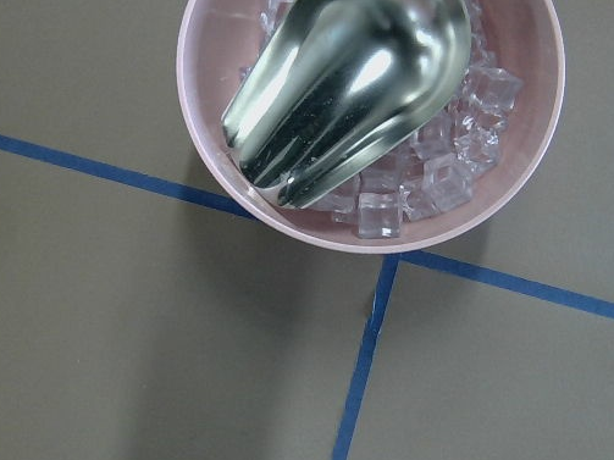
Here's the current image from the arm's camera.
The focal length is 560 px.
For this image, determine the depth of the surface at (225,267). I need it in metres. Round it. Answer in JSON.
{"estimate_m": 0.37}

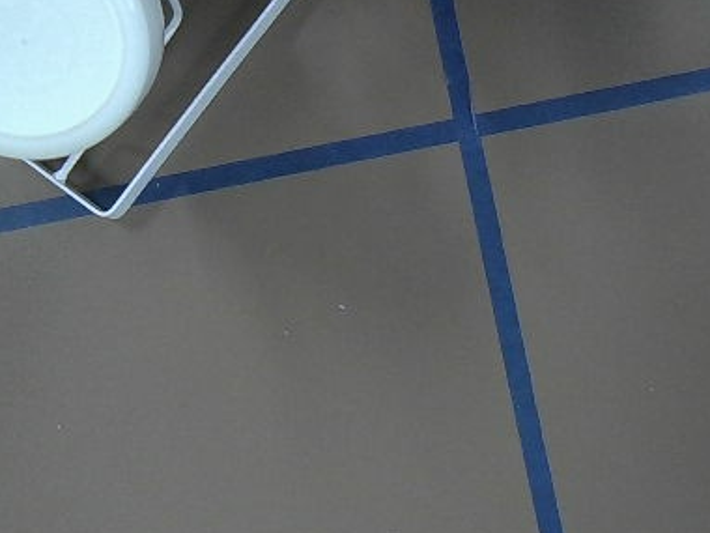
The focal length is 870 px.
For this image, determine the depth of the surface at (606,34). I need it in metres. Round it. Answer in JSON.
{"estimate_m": 0.37}

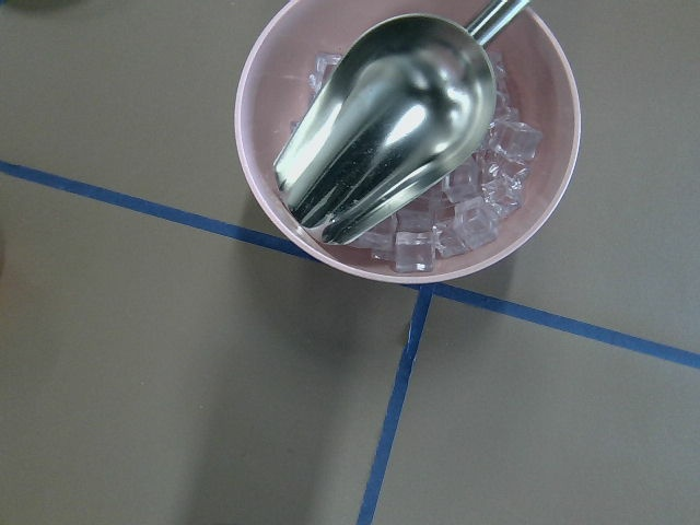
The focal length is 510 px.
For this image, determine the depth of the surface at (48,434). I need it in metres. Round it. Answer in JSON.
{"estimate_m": 0.36}

